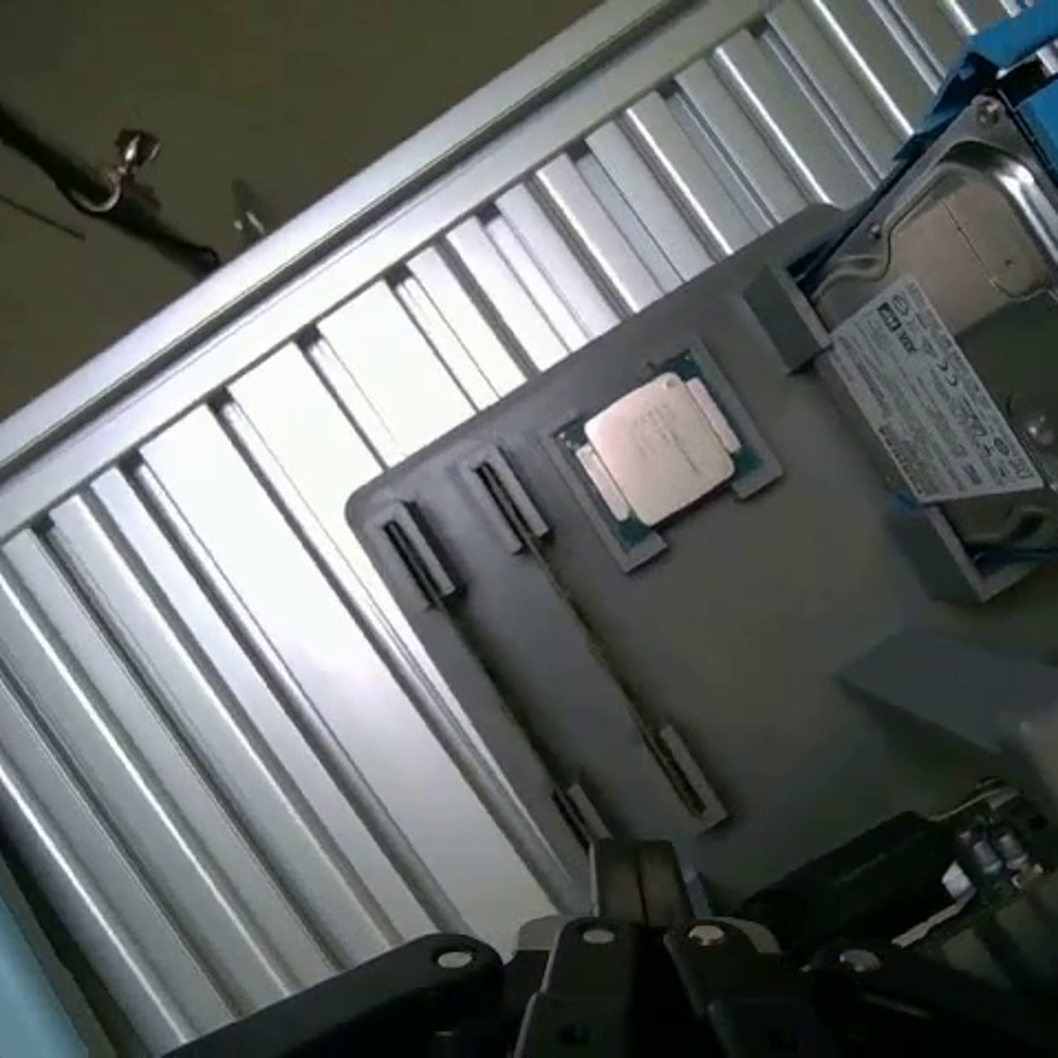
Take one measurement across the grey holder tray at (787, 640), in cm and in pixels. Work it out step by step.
True span ≈ 16.5 cm
Edge pixels: (491, 750), (888, 499)
Apparent span = √((888 - 491)² + (750 - 499)²) = 470 px
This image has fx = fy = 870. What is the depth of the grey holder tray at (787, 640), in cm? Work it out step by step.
Depth = focal length × true span / apparent span = 870 × 16.5 / 470 = 30.5 cm
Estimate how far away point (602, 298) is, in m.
0.315
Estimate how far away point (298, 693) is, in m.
0.317
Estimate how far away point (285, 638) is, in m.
0.315
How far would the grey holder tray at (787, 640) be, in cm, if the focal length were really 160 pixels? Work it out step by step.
Depth = focal length × true span / apparent span = 160 × 16.5 / 470 = 5.6 cm
